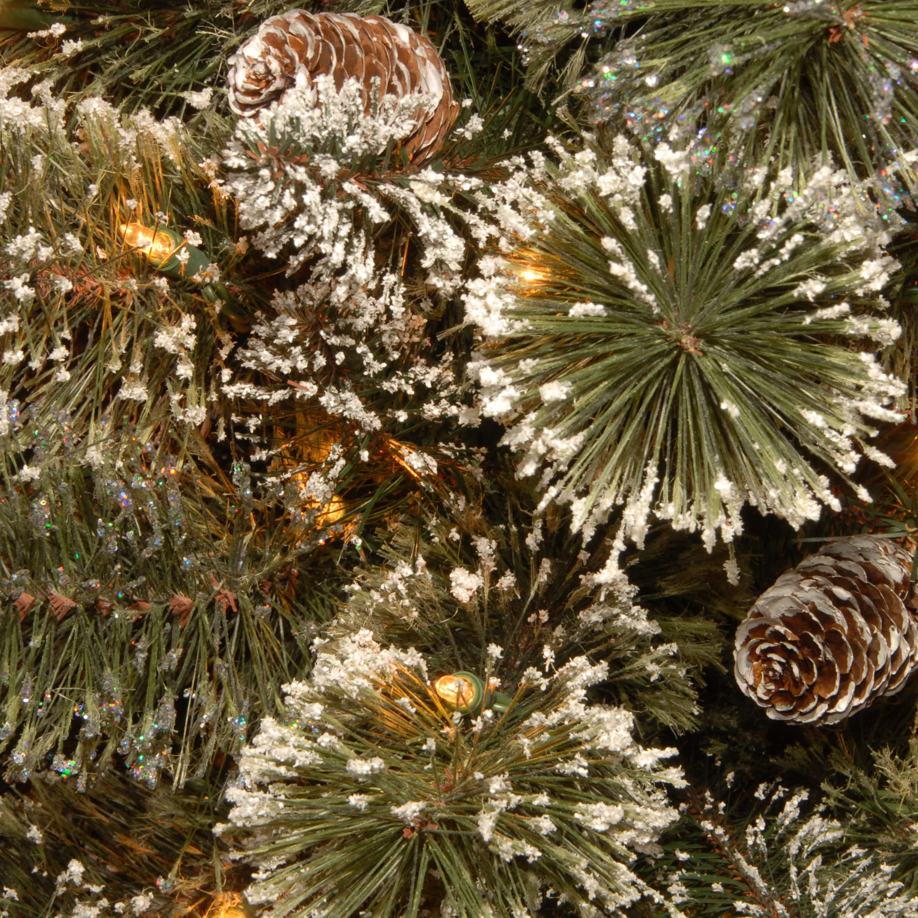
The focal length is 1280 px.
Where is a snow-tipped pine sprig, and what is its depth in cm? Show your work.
Location: (687, 340)
Edges: (485, 343), (896, 336)
Apparent span = √((896 − 485)² + (343 − 336)²) = 411 px
Actual span ≈ 10.1 cm
Distance from the camera = focal length × actual span ÷ apparent span = 1280 × 10.1 ÷ 411 = 31.5 cm
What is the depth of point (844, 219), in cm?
30.6
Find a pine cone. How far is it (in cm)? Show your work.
Location: (343, 62)
Edges: (241, 48), (452, 88)
Apparent span = √((452 − 241)² + (88 − 48)²) = 215 px
Actual span ≈ 5.8 cm
Distance from the camera = focal length × actual span ÷ apparent span = 1280 × 5.8 ÷ 215 = 34.5 cm
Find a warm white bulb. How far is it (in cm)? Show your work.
Location: (149, 241)
Edges: (121, 228), (173, 253)
Apparent span = √((173 − 121)² + (253 − 228)²) = 58 px
Actual span ≈ 1.6 cm
Distance from the camera = focal length × actual span ÷ apparent span = 1280 × 1.6 ÷ 58 = 35.3 cm
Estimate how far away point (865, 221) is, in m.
0.31
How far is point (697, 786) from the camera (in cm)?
40.9
